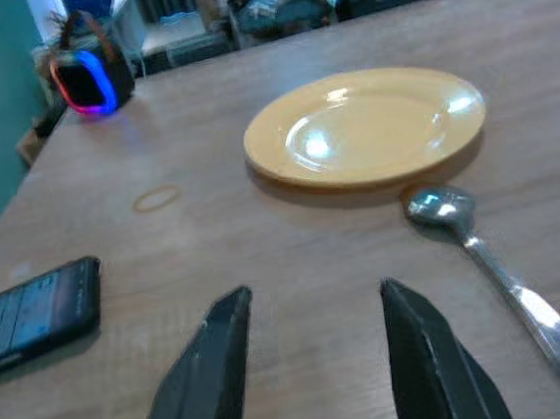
What is the camera-relative position of the phone, in m, with the axes x right, y down, z forward?
Answer: (-0.157, 0.047, 0.278)
Express the location of the small glowing speaker relative to the camera as a 3D vector in m, with the axes being x right, y down, z forward.
Answer: (-0.263, -0.226, 0.577)
